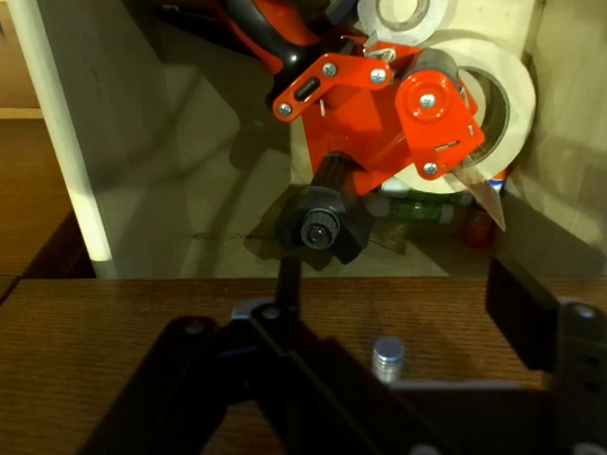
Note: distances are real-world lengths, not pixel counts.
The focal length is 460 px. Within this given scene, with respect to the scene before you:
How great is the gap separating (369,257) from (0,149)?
31.4 cm

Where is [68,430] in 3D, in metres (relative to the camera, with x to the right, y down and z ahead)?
(-0.083, 0.072, 0.166)

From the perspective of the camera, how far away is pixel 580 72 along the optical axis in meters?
0.286

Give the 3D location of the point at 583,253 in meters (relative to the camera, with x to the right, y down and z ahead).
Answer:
(0.173, 0.016, 0.284)

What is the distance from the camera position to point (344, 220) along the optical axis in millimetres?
336

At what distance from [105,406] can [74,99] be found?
5.48 inches

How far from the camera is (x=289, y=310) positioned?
125 mm

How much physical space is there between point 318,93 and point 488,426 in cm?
22.7

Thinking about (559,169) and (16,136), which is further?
(16,136)

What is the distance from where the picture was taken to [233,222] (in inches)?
17.01

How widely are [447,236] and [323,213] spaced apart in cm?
15.6

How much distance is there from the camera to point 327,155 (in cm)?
35.8

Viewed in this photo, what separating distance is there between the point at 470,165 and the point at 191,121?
218mm

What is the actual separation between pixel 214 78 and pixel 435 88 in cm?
17.7

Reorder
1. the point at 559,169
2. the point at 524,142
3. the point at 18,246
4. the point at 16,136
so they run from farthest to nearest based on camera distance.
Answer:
1. the point at 16,136
2. the point at 524,142
3. the point at 559,169
4. the point at 18,246

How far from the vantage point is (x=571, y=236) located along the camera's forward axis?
11.67 inches

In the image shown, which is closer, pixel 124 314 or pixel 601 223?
pixel 124 314

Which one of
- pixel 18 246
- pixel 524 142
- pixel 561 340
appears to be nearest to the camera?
pixel 561 340

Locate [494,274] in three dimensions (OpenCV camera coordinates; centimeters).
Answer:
(6.6, 1.6, 15.8)

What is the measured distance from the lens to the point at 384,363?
0.567 ft

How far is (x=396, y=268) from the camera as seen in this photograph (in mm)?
407

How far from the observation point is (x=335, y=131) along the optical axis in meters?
0.348

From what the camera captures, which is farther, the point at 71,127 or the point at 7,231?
the point at 7,231
